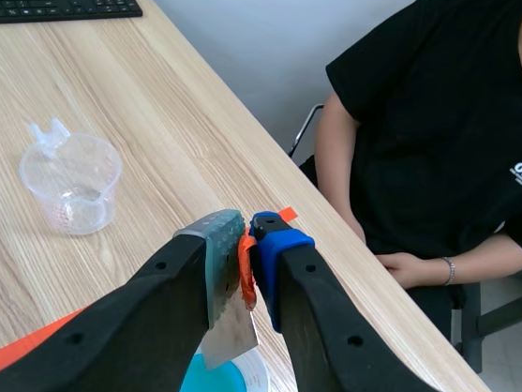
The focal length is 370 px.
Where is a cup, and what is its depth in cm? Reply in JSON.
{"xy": [71, 171], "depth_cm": 43.0}
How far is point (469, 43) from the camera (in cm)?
56.6
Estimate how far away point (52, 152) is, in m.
0.394
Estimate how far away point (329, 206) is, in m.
0.569
